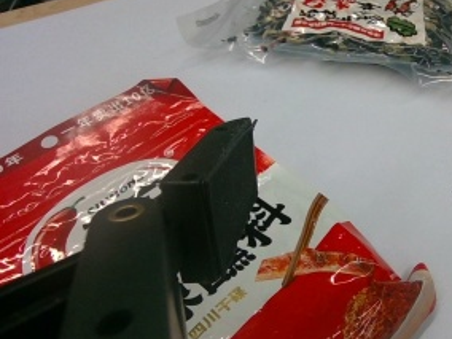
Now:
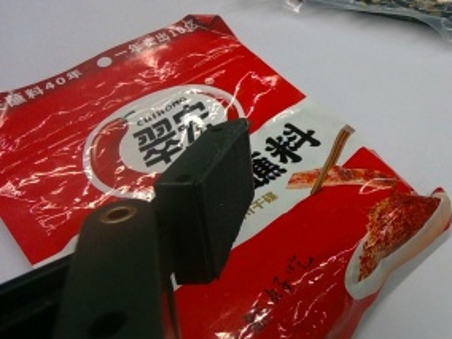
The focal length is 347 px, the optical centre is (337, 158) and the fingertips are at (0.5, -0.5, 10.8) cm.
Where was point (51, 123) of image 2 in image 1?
out of view
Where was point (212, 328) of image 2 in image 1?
out of view
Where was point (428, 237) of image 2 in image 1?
[413, 325]
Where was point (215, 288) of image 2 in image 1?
out of view
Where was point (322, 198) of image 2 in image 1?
[294, 291]
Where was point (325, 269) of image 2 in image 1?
out of view
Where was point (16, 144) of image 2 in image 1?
out of view
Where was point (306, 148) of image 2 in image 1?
[276, 227]
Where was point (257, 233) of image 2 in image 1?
out of view
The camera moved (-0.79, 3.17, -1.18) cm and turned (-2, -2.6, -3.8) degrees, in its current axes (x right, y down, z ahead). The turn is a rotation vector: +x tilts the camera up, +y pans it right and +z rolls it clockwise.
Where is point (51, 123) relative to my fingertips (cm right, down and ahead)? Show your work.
Same point in image 1: out of view, so can't triangulate
Estimated depth ≈ 17.9 cm
Right of the camera = (x − centre x) × depth / focal length = (51 − 337) × 17.9 / 347 = -14.8 cm
Down from the camera = (y − centre y) × depth / focal length = (123 − 158) × 17.9 / 347 = -1.8 cm
Offset = (right, down, depth) − fingertips = (-14.8, -1.8, 17.9) − (0.5, -0.5, 10.8) = (-15.3, -1.3, 7.1) cm
Is that point where the fingertips would close? no
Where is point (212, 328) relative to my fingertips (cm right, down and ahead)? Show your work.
Same point in image 1: out of view, so can't triangulate
Estimated depth ≈ 11.8 cm
Right of the camera = (x − centre x) × depth / focal length = (212 − 337) × 11.8 / 347 = -4.3 cm
Down from the camera = (y − centre y) × depth / focal length = (328 − 158) × 11.8 / 347 = 5.8 cm
Offset = (right, down, depth) − fingertips = (-4.3, 5.8, 11.8) − (0.5, -0.5, 10.8) = (-4.8, 6.3, 1.0) cm
Is that point where the fingertips would close? no
